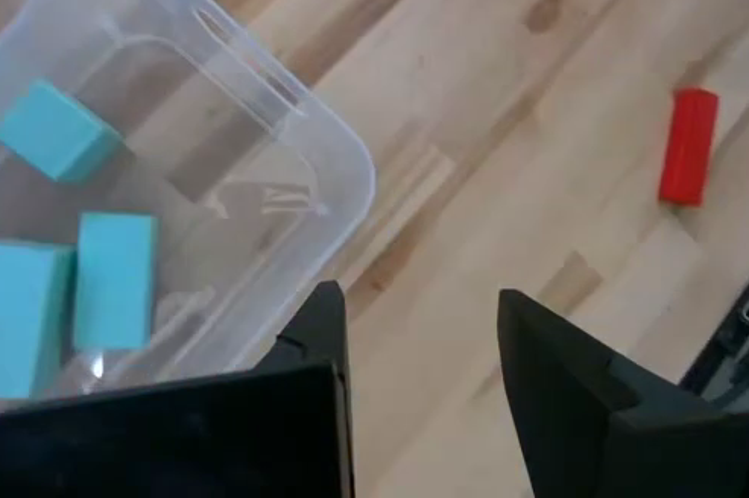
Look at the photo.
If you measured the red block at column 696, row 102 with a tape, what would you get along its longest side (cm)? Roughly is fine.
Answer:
8 centimetres
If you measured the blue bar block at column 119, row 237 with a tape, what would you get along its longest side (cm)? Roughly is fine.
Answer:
6 centimetres
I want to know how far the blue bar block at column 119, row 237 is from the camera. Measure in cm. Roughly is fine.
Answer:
22 centimetres
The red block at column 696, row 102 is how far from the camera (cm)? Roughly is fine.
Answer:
32 centimetres
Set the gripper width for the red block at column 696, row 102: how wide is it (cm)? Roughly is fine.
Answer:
3 centimetres
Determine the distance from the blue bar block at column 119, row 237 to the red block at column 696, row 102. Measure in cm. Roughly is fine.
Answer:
34 centimetres
